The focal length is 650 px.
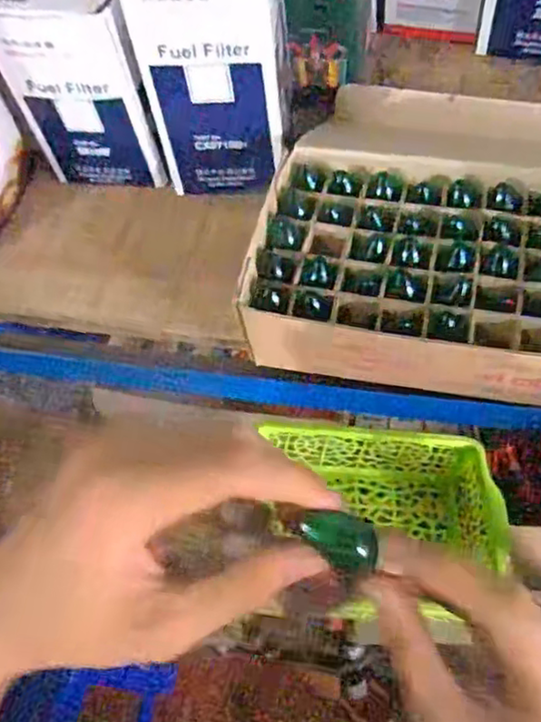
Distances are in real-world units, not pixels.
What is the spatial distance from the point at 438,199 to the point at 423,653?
0.27 meters

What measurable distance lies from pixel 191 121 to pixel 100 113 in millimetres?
62

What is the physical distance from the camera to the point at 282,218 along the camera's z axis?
0.41 meters

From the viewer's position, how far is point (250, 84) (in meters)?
0.43

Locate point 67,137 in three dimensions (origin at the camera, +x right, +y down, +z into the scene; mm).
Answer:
(-141, -156, 482)

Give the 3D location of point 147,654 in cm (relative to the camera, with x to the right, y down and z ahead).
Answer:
(-4.6, 11.3, 24.9)

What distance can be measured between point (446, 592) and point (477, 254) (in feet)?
0.68

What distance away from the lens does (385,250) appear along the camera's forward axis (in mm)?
385

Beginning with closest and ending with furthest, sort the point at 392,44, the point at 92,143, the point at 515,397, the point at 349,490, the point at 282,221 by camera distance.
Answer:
the point at 515,397 < the point at 282,221 < the point at 92,143 < the point at 392,44 < the point at 349,490

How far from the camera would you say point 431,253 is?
0.38m

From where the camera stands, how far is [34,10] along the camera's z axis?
0.41 metres

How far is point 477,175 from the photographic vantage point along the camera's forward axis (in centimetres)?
40.4

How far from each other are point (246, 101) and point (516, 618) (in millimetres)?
349

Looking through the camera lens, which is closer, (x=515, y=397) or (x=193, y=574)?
(x=193, y=574)

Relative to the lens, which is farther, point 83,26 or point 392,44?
point 392,44

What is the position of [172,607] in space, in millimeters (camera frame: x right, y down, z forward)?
(-37, 95, 250)

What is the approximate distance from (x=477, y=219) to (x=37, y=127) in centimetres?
31.3

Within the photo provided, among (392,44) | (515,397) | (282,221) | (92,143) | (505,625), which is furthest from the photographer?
(392,44)

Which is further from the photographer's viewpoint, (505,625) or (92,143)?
(92,143)

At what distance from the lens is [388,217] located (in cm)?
39.8

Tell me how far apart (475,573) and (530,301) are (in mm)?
173

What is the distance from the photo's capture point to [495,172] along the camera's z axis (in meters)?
0.41

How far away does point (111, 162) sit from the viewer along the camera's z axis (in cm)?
49.4
